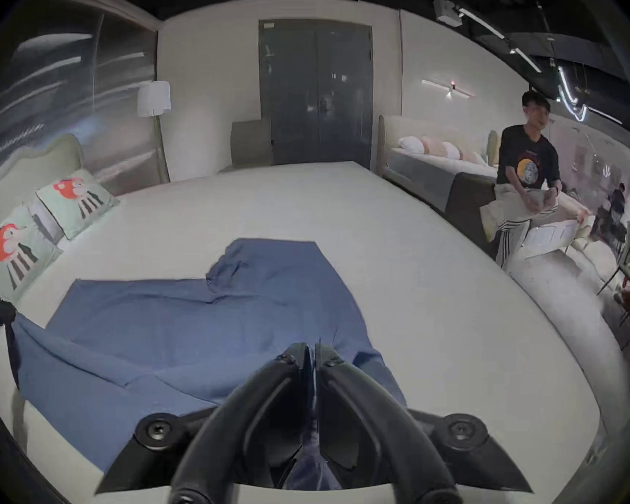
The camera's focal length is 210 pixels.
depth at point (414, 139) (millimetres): 2144
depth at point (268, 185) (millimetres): 769
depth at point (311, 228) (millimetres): 461
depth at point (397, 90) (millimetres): 2159
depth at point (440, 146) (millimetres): 2127
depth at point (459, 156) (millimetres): 2156
